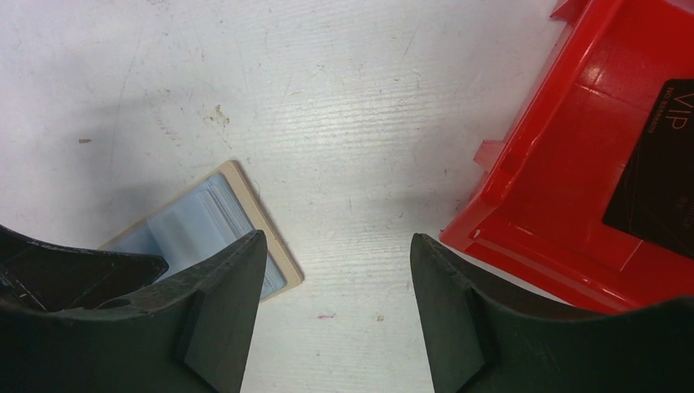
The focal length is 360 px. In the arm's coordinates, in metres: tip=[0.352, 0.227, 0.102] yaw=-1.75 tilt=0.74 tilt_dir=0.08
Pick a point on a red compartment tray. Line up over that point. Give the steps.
Red compartment tray: pixel (529, 227)
Going straight down, the gripper lands at: (371, 199)
Error right in the picture ≈ 0.101 m
Error up in the picture ≈ -0.013 m
Picture right, in the arm's axes = (cos(yaw), sin(yaw)) = (cos(-1.75), sin(-1.75)) = (-0.178, -0.984)
Picture up, in the arm's axes = (-sin(yaw), cos(yaw)) = (0.984, -0.178)
Move = error right × picture right + error up × picture up = 0.101 × (-0.178, -0.984) + (-0.013) × (0.984, -0.178) = (-0.031, -0.097) m
New position = tip + move = (0.352, 0.227) + (-0.031, -0.097) = (0.321, 0.130) m
Distance to move = √((-0.031)² + (-0.097)²) = 0.102 m
Lined up to begin with (within 0.02 m)? 0.102 ≥ 0.02, so no
